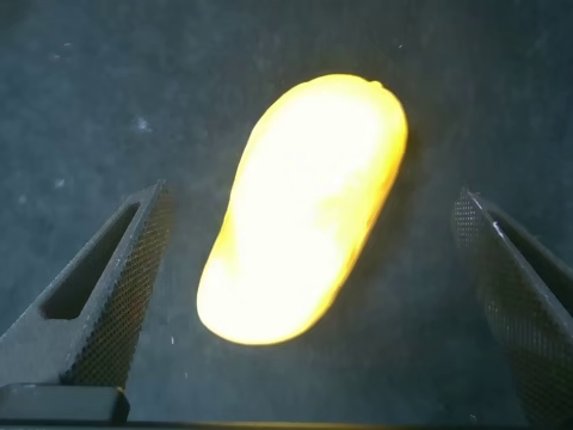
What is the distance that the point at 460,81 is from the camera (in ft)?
0.521

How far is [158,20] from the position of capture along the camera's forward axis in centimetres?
16.3

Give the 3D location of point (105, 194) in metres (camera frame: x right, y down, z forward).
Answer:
(-0.087, -0.010, 0.184)

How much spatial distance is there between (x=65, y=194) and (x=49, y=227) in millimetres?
21

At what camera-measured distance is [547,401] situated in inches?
3.20

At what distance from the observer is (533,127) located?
0.523ft

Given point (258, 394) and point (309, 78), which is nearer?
point (309, 78)

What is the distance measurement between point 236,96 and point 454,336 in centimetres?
14.9

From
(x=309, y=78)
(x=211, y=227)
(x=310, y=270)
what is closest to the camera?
(x=310, y=270)

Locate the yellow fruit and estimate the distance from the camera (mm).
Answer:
[302, 209], 134 mm

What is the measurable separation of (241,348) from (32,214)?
124mm

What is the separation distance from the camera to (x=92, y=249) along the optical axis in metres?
0.095

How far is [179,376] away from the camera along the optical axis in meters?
0.205

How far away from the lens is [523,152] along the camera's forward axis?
0.162 metres

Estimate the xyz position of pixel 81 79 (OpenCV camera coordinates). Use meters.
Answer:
(-0.092, -0.061, 0.172)

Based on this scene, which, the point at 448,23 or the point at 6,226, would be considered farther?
the point at 6,226

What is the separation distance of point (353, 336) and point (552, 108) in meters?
0.130

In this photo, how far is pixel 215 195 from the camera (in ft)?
0.588
